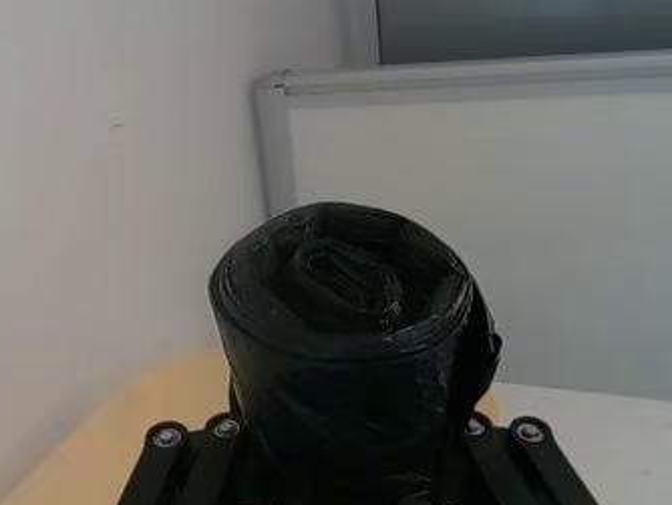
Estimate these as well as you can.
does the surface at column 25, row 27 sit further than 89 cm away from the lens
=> Nope.
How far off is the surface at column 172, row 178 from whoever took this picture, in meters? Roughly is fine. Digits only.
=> 0.65
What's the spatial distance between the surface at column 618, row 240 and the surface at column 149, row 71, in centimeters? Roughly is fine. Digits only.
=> 46
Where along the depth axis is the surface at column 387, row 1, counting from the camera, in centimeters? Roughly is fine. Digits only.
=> 107
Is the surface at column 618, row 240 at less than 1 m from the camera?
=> Yep.
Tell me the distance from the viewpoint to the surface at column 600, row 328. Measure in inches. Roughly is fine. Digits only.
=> 31
